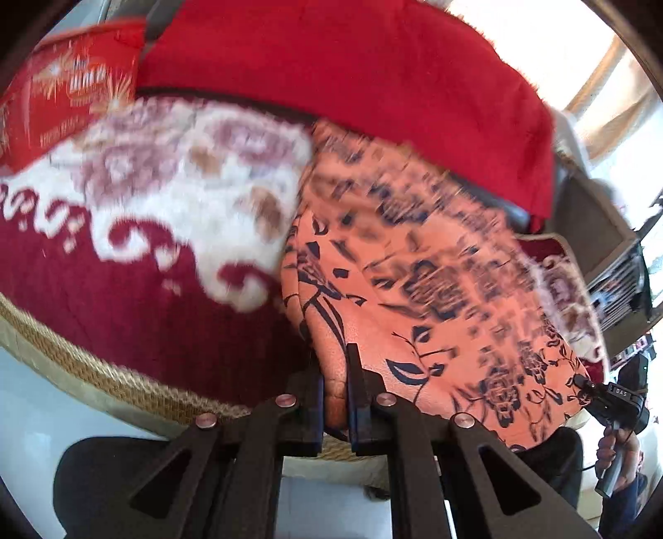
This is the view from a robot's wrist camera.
> How far does the surface at (x=168, y=359) lie from the point of view of this shot?
12.6 cm
> How far does the surface at (x=388, y=450) lie from the point of view of this shot?
6.5 cm
> How far does the surface at (x=352, y=423) lie from the point of view of this shot?
7.4 cm
> How far does the surface at (x=239, y=227) lie from the point of view of this shot?
20.5 cm
> How far does the surface at (x=404, y=281) lie from the point of view of this shot?
23.1 cm
> How far does the surface at (x=150, y=185) lie from the point of view of this shot?
17.5 cm
> camera to the surface at (x=463, y=82) distance pls
41.8 cm
